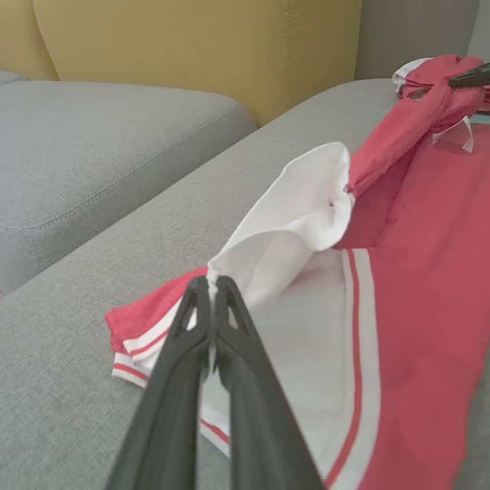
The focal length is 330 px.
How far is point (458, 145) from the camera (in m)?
0.317
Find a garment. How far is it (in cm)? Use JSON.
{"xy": [363, 257], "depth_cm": 21.7}
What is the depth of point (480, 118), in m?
0.381
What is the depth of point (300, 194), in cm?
15.8
